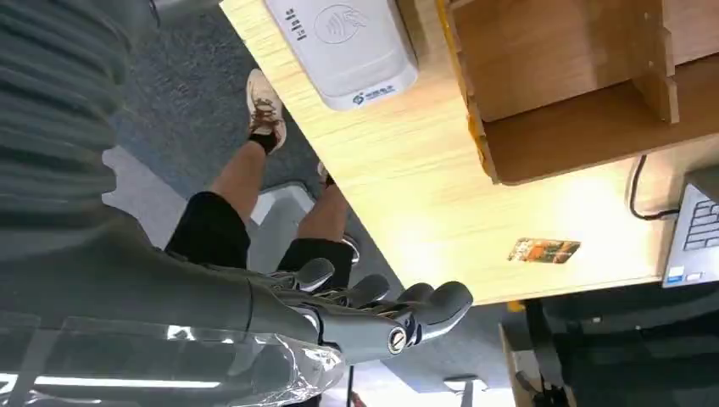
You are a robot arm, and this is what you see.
- depth at the point at column 636, row 211: 16.8 in
- deeper of the point at column 530, row 27 and the point at column 615, row 262: The point at column 615, row 262
- spatial distance the point at column 636, row 211 to the point at column 530, row 27: 12.3 in
- sensor-to-point at column 325, row 72 distance: 11.8 in
- the point at column 421, row 201 camera distance: 17.2 in
- true distance the point at column 325, row 72 to the point at column 365, row 164: 4.6 in
